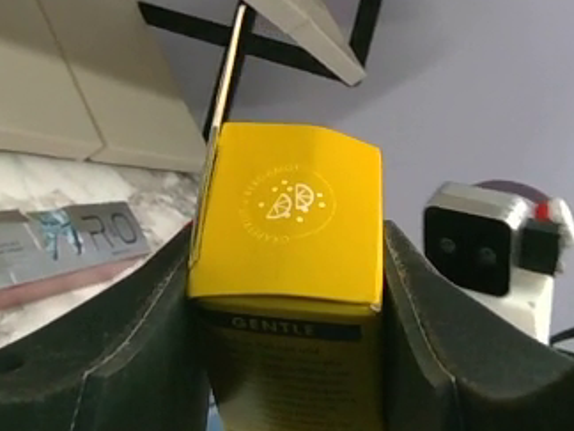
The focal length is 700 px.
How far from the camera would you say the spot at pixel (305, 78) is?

Roughly 0.863 m from the viewpoint.

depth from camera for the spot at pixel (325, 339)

Looks like 0.114 m.

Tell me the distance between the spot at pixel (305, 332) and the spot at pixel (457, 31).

The distance is about 0.777 m.

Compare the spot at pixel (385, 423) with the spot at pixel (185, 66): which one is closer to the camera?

The spot at pixel (385, 423) is in front.

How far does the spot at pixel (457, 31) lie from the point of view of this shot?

Close to 0.822 m.

